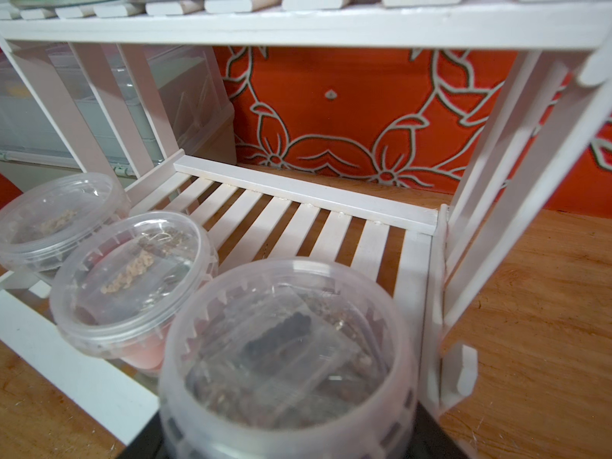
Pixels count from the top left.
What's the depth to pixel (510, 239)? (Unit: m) 0.103 m
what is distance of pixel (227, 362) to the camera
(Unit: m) 0.073 m
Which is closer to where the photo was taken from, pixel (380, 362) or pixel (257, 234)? pixel (380, 362)
